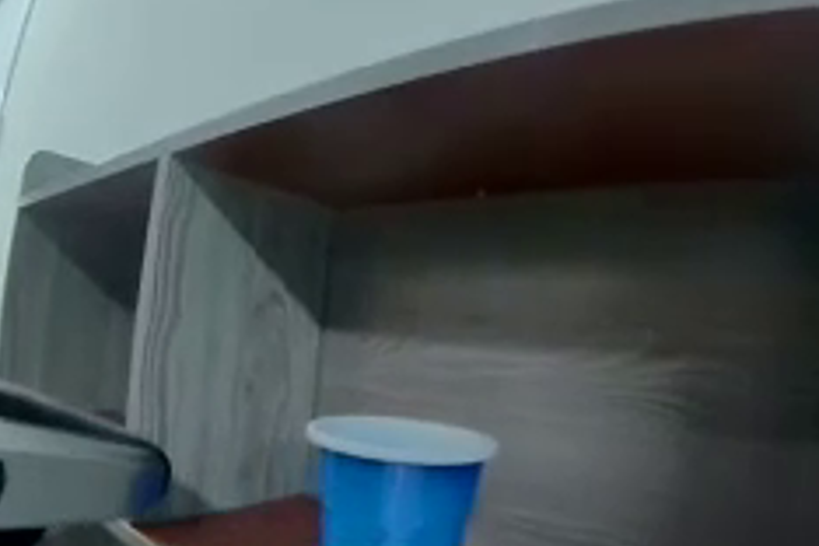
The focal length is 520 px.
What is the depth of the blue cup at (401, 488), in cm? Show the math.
True size ≈ 5.8 cm
Endpoints: (320, 485), (478, 492)
Size in the image = √((478 - 320)² + (492 - 485)²) = 158 px
Distance from the camera = focal length × true size / size in the image = 520 × 5.8 / 158 = 19.1 cm
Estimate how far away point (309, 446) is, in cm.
35.9
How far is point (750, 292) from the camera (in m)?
0.206
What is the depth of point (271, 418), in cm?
33.4
